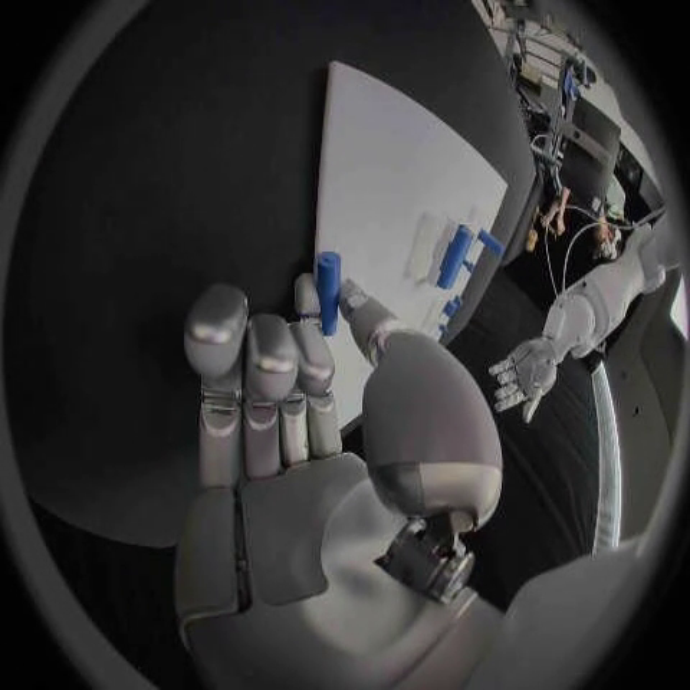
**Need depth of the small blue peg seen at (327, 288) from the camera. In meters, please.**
0.125

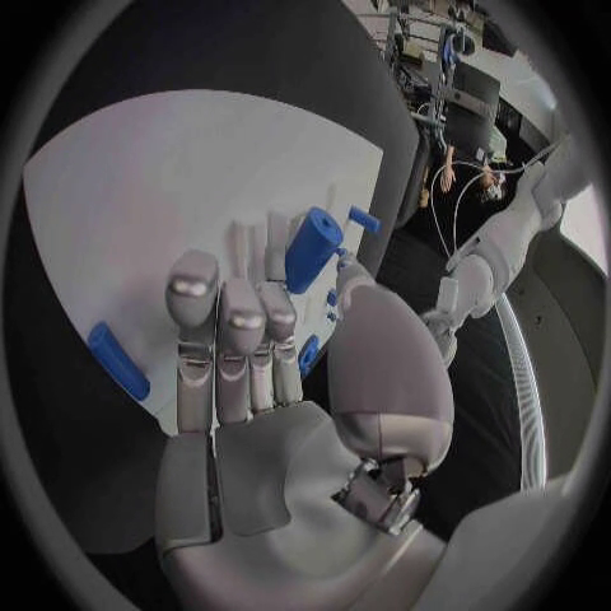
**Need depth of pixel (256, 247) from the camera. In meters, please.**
0.132

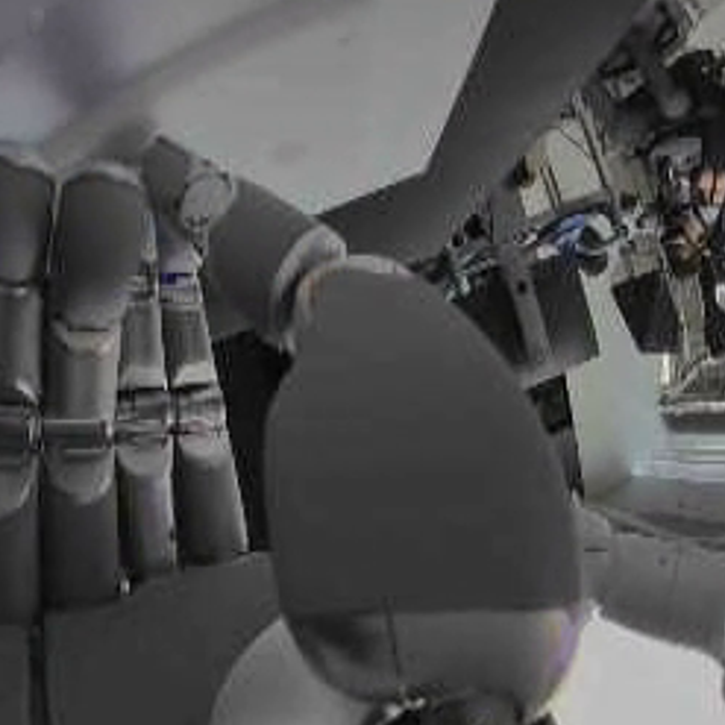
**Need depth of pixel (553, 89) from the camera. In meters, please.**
0.212

